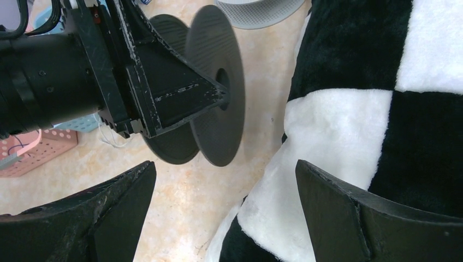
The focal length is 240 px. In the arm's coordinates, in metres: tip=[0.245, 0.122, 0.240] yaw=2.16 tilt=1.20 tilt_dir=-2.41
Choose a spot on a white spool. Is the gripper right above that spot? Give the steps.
White spool: at (251, 13)
Where the gripper would land: (259, 181)
Gap right in the picture ≈ -0.028 m
Gap up in the picture ≈ 0.317 m
Picture right, in the arm's axes = (cos(yaw), sin(yaw)) = (cos(2.16), sin(2.16)) = (-0.556, 0.831)
Picture up, in the arm's axes = (-sin(yaw), cos(yaw)) = (-0.831, -0.556)
Move = gap right × picture right + gap up × picture up = -0.028 × (-0.556, 0.831) + 0.317 × (-0.831, -0.556) = (-0.248, -0.200) m
Target = tip + move = (0.245, 0.122) + (-0.248, -0.200) = (-0.003, -0.078) m
Length of the move = √((-0.248)² + (-0.200)²) = 0.319 m
Lined up (within 0.02 m)? 0.319 ≥ 0.02, so no
